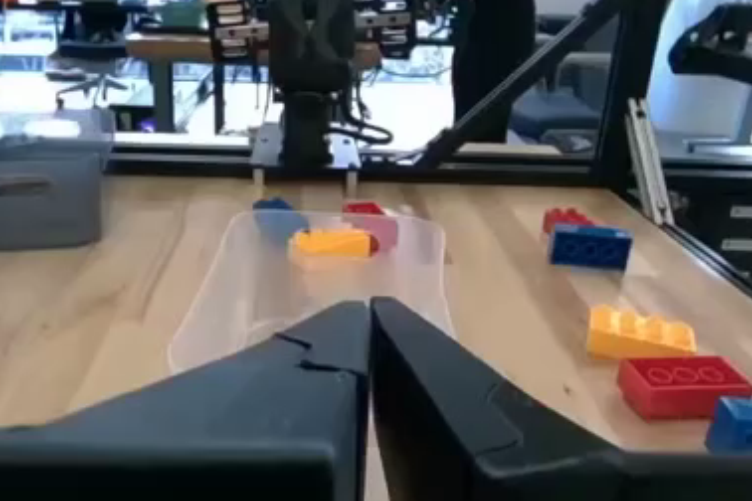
how much left or right till im lined up with the red block seen at <673, 388>
Measure in centimetres.

The lateral shift required before the jaws line up with the red block seen at <673, 388> is 20.3 cm to the right.

Relative to the gripper's current aim, how far over and up or down is the yellow brick seen at <625, 334> (centimetres)?

Pointing the fingers straight at the yellow brick seen at <625, 334> calls for a shift of 20.4 cm to the right and 16.9 cm down.

How deep is the yellow brick seen at <625, 334> relative to the fingertips, in the gripper's pointing direction (centimetres)?

In the gripper's forward direction, the gap from the tips to the yellow brick seen at <625, 334> measures 28.3 cm.

How much does the wrist need to advance for the fingertips to be even with the red block seen at <673, 388> (centimetres)?

The forward offset of the red block seen at <673, 388> from the gripper's fingertips along the tool axis is 22.0 cm.

Measure how far the red block seen at <673, 388> sits above or below the gripper's centerline in the wrist view. Measure in centimetres.

In gripper coordinates, the vertical delta from the gripper's pointing axis to the red block seen at <673, 388> is 16.8 cm down.

